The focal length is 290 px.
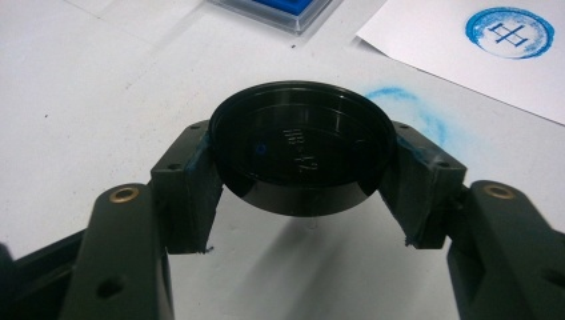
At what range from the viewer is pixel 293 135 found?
0.096m

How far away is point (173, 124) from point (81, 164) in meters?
0.057

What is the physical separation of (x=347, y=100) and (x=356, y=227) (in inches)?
2.44

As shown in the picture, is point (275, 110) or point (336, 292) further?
point (336, 292)

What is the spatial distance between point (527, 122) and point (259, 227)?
0.139m

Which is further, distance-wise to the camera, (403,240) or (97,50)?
(97,50)

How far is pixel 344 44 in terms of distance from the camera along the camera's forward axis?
0.586 feet

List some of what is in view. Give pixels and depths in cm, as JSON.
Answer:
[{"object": "round black cap", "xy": [303, 151], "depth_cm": 9.3}]

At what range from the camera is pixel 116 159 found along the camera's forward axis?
162mm

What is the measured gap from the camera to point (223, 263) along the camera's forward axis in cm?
12.9

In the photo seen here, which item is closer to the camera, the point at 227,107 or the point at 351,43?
the point at 227,107

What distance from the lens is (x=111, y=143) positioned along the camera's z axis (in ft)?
0.551

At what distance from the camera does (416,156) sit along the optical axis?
68 millimetres

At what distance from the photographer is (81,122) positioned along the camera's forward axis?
0.179 meters

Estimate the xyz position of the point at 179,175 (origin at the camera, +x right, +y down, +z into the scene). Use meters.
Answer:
(-0.022, 0.003, 0.063)

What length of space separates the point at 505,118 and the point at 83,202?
22.1 cm

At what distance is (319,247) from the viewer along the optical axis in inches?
4.97

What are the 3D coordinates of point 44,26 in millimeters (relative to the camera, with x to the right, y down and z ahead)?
(-193, -109, 233)
